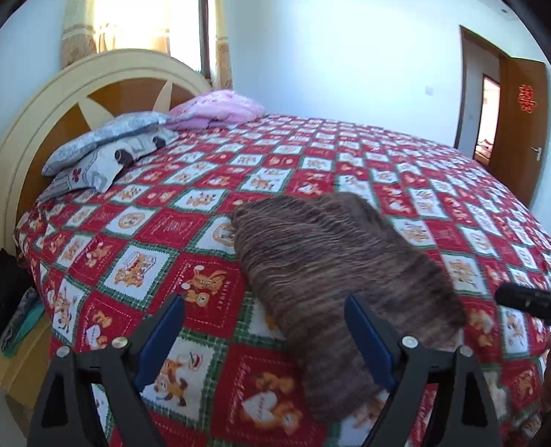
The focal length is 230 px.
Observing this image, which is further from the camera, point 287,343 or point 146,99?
point 146,99

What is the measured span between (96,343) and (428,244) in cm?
47.0

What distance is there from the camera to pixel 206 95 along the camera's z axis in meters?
1.163

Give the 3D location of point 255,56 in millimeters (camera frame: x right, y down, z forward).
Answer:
(-186, -1773, 1875)

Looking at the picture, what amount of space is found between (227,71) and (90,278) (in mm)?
1939

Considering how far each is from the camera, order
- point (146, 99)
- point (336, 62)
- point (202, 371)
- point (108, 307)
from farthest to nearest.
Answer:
point (336, 62) → point (146, 99) → point (108, 307) → point (202, 371)

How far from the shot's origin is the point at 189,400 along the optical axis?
0.429ft

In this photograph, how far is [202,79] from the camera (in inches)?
53.07

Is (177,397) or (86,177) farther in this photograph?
(86,177)

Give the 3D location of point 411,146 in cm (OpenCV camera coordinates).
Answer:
(65.1, -37.2, 88.3)

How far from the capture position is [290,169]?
530 mm

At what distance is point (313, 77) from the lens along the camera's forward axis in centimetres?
190.2

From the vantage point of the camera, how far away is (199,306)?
7.88 inches

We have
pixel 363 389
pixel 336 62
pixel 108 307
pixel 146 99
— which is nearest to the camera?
pixel 363 389

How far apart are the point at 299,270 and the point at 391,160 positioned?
633 mm

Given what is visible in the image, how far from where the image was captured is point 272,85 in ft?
6.632

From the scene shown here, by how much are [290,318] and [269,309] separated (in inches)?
1.09

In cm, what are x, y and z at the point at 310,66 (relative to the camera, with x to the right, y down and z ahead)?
(37.7, -160.1, 184.0)

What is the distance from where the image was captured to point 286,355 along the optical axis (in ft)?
0.544

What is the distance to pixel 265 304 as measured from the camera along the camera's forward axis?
182 millimetres

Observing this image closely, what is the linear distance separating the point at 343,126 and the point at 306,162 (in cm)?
75.9

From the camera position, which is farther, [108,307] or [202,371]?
[108,307]

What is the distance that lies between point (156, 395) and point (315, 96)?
2.431 metres
